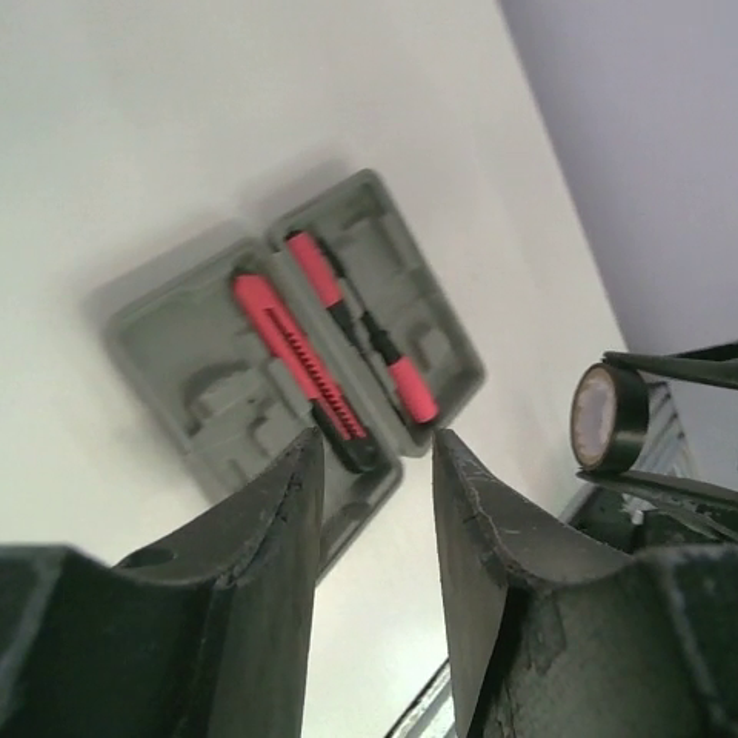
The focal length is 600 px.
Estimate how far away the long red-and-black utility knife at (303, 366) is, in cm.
40.3
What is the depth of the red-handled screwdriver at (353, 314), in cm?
44.8
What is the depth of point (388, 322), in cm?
46.5
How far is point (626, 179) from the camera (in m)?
0.720
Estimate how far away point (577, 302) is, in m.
0.685
